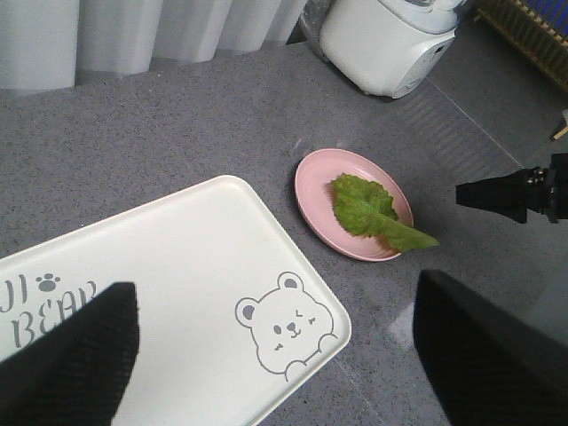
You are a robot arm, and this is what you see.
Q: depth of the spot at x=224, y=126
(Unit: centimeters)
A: 67.2 centimetres
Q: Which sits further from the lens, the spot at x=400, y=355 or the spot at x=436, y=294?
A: the spot at x=400, y=355
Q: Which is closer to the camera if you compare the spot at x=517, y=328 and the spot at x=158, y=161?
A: the spot at x=517, y=328
